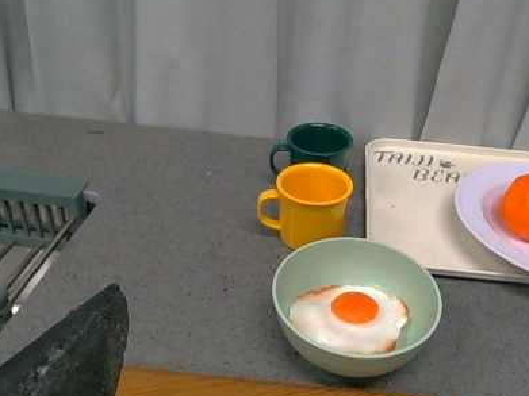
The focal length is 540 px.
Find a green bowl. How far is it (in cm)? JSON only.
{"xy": [340, 260], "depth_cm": 48.4}
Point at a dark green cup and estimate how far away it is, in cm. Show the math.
Location: (313, 141)
Edge pixels: (271, 150), (352, 144)
Size in pixels = √((352 - 271)² + (150 - 144)²) = 81 px
True size ≈ 9.4 cm
Depth = focal length · true size / size in pixels = 540 · 9.4 / 81 = 62.7 cm
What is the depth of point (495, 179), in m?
0.657
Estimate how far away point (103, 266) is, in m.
0.523
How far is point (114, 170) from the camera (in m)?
0.677
